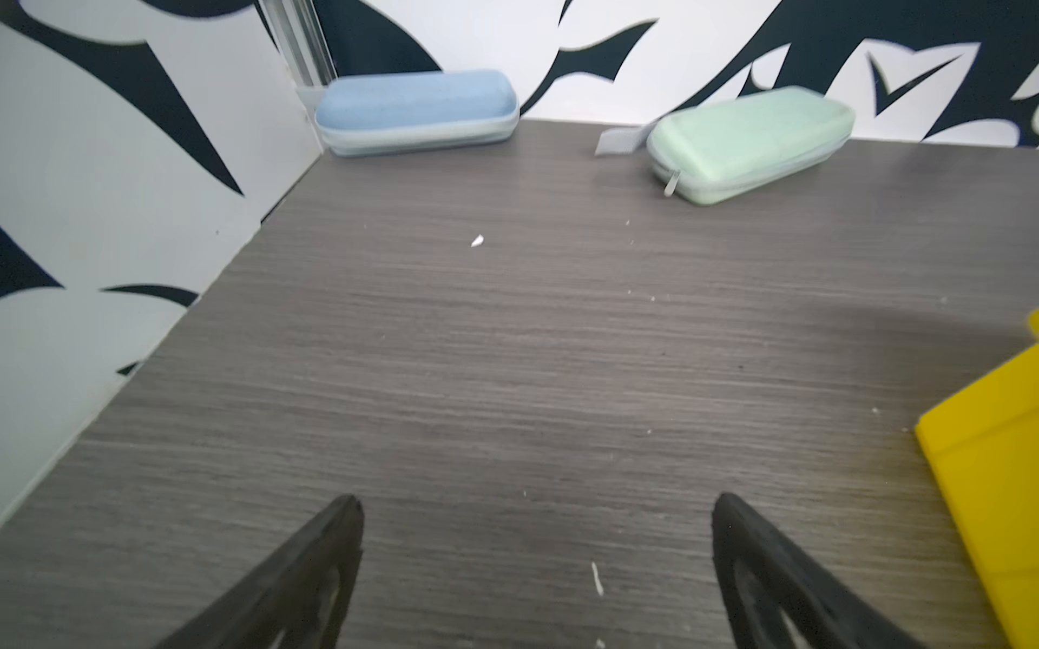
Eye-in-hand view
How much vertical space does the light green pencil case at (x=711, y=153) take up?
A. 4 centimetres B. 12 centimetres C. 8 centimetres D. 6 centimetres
A
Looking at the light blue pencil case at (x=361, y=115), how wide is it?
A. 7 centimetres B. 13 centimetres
A
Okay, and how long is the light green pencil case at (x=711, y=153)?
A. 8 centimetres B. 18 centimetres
B
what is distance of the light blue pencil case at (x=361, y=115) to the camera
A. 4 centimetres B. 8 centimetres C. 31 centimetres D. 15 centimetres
C
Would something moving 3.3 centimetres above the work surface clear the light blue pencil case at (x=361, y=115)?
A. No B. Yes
A
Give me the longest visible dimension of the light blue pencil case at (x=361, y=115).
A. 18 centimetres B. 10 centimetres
A
